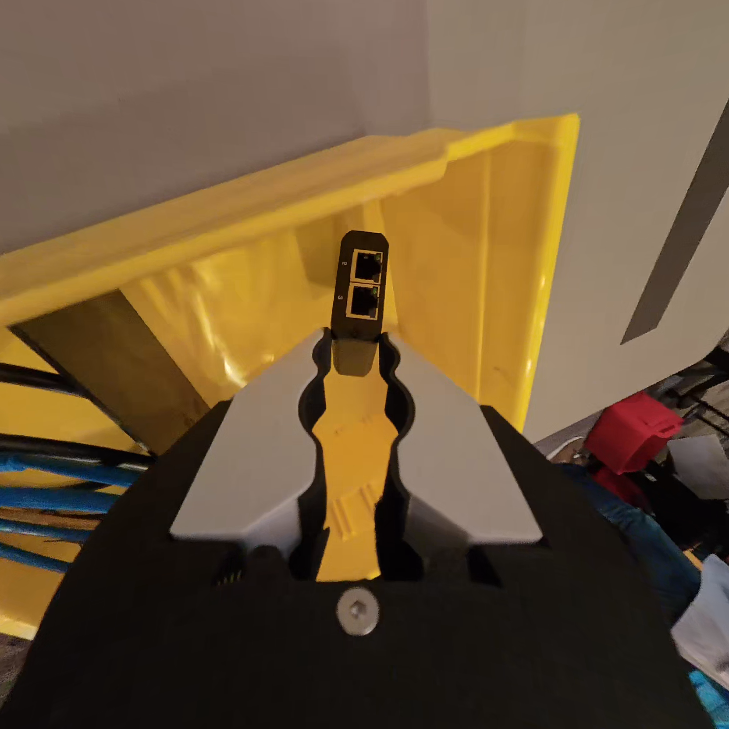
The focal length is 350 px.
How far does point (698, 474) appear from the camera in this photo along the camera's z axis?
2.60 meters

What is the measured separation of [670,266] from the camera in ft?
1.06

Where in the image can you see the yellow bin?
(254, 193)

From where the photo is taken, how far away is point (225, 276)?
0.17 meters

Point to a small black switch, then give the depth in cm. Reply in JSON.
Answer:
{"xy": [360, 285], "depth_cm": 12.8}

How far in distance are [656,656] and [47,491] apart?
0.20 meters

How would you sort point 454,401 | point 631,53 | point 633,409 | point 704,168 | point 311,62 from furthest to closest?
point 633,409
point 704,168
point 631,53
point 311,62
point 454,401

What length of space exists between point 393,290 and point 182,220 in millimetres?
134

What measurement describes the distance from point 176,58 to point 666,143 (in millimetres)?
287

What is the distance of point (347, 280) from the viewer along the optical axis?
0.13 m

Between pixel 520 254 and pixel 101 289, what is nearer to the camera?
pixel 101 289

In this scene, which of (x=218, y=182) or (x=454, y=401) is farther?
(x=218, y=182)

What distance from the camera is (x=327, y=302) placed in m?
0.20

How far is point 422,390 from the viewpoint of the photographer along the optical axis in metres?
0.10

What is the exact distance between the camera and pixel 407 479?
74 millimetres

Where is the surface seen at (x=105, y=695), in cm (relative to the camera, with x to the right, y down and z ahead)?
(-3.1, 3.9, 4.1)

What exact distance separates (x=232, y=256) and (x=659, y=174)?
0.29 metres

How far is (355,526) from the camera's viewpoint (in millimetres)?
224

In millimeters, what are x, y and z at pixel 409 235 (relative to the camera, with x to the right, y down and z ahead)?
(20, -60, 165)
